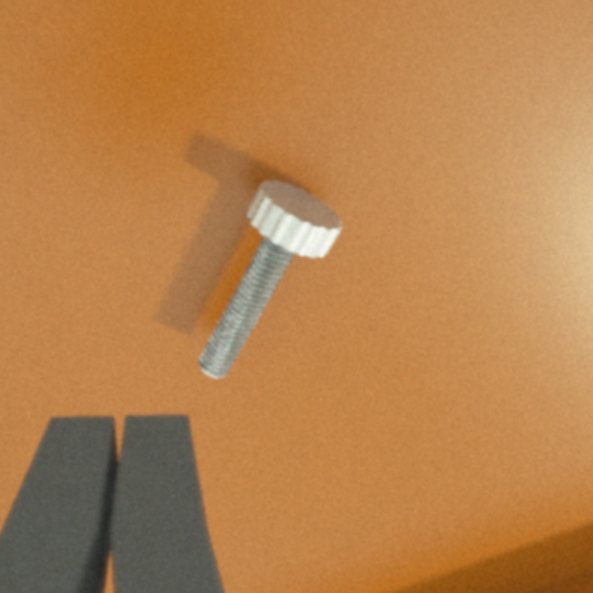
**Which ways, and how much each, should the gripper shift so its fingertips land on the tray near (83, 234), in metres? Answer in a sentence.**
That's 0.010 m left, 0.005 m up and 0.049 m forward.

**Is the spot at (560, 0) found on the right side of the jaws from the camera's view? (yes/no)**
Yes.

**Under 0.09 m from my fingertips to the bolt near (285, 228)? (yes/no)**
Yes.

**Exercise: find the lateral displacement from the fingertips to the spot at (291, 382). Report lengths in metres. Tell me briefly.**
0.027 m right.

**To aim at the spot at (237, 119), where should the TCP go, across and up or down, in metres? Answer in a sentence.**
It needs 0.016 m right and 0.025 m up.

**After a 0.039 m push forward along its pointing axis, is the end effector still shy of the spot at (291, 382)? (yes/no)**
Yes.

